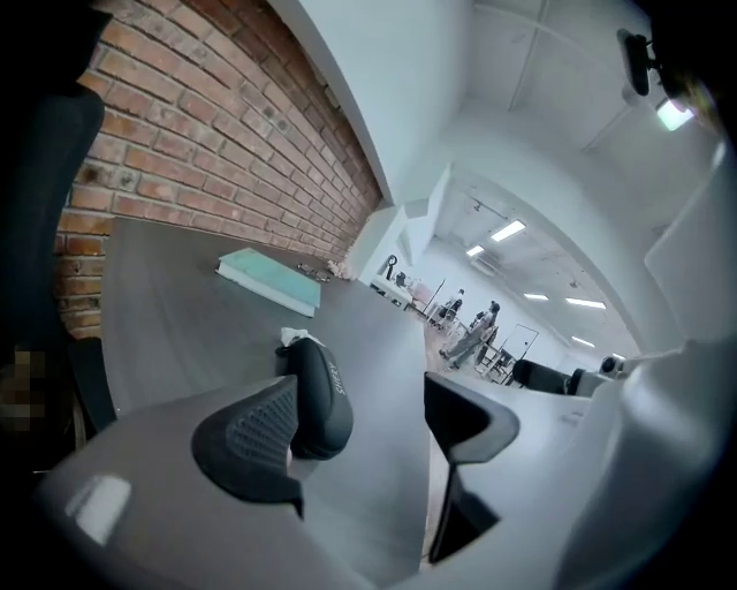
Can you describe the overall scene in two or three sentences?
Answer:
A gripper is held over a grey table beside a brick wall, with a rounded black case and a flat, light green book-like object on the table. Beyond the table is a bright white room with ceiling lights, where people and equipment can be seen in the background.
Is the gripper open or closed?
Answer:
It is open.
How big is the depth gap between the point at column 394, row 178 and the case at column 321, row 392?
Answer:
It's 909 mm deeper.
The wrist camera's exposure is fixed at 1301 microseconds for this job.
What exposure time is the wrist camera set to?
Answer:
1301 microseconds
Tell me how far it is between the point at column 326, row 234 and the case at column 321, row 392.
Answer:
I'd say 1040 mm.
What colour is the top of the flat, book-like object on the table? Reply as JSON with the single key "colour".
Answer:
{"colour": "light green"}
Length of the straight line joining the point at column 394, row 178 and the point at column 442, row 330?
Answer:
It comes to 4890 mm.
